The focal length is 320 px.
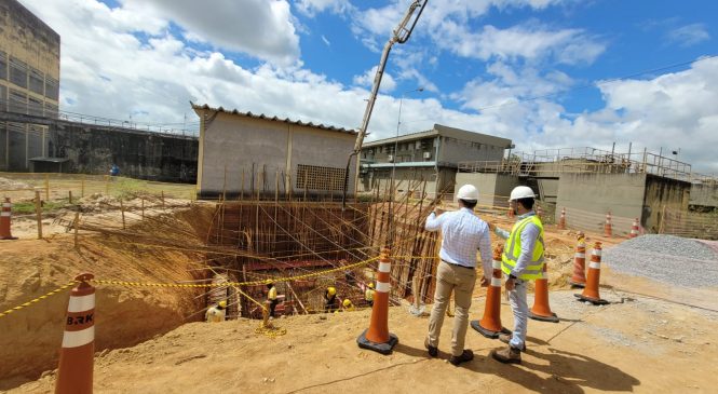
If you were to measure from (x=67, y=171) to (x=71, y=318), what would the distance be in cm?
3023

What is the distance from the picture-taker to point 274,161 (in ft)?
48.6

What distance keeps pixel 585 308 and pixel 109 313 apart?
7.32 meters

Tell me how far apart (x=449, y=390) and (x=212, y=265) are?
31.4ft

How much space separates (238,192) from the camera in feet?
46.3

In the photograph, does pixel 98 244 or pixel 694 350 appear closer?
pixel 694 350

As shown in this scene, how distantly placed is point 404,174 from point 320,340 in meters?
30.3

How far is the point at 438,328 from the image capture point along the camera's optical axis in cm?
317

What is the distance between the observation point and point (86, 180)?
19.0m

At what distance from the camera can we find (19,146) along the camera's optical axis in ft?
83.9

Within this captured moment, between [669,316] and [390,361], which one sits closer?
[390,361]

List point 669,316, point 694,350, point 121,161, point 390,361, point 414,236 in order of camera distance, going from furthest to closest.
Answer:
point 121,161
point 414,236
point 669,316
point 694,350
point 390,361

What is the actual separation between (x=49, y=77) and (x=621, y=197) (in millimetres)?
49167

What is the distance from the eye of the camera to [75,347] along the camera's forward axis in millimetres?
1987

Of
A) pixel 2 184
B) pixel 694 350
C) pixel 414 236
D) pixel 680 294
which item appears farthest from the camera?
pixel 2 184

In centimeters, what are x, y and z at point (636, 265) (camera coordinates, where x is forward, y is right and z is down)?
(775, 680, 167)

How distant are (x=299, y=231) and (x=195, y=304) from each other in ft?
19.6

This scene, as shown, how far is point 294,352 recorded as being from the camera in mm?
3279

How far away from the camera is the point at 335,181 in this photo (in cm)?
1670

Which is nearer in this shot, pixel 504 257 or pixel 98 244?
pixel 504 257

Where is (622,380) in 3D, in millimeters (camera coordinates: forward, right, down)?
(2988, 2488, 1734)

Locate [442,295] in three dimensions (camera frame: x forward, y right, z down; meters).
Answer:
(3.20, 0.84, 0.99)

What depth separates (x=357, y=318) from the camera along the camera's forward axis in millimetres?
4449
